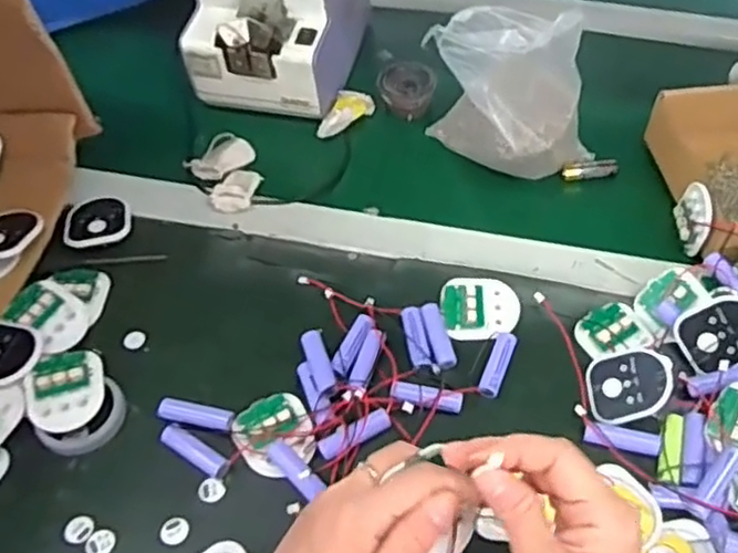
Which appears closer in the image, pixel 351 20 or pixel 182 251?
pixel 182 251

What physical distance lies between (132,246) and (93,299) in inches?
2.19

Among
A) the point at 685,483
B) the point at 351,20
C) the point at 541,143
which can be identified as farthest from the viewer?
the point at 351,20

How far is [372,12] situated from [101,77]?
0.973 feet

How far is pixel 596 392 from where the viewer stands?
503 mm

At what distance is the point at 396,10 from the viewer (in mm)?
806

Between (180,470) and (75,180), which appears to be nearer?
(180,470)

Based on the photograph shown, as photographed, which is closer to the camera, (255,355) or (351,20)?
(255,355)

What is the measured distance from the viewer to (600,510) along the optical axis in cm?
31.8

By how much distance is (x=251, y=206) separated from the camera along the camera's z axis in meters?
0.629

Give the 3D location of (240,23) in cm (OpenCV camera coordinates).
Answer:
(-10.4, -20.9, 64.0)

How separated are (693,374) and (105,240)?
46.1 cm

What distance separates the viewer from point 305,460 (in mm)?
496

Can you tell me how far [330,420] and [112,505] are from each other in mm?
148

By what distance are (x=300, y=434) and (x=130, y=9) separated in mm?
537

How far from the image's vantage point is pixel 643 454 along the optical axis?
46.9cm

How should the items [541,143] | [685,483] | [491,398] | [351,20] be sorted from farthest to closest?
[351,20]
[541,143]
[491,398]
[685,483]

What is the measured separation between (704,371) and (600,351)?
7.2 centimetres

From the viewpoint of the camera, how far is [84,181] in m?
0.633

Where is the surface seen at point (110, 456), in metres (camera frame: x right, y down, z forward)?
(-0.172, 0.121, 0.518)

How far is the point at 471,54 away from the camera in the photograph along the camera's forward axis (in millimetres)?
560

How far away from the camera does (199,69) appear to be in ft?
2.221

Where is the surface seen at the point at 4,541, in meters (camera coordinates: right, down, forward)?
(-0.225, 0.166, 0.487)
